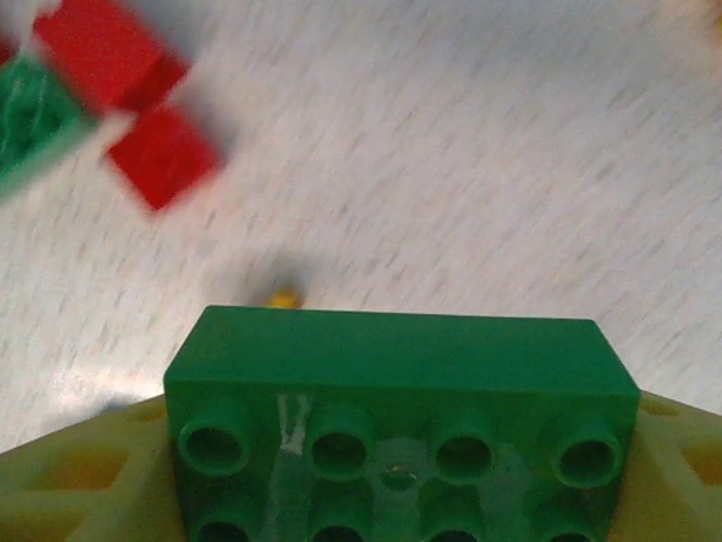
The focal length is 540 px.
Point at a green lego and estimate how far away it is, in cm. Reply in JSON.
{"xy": [324, 426], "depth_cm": 7.0}
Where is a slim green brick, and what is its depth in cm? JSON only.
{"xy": [19, 120], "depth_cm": 20.4}
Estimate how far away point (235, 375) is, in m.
0.072
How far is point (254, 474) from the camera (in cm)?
7.6
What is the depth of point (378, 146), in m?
0.230
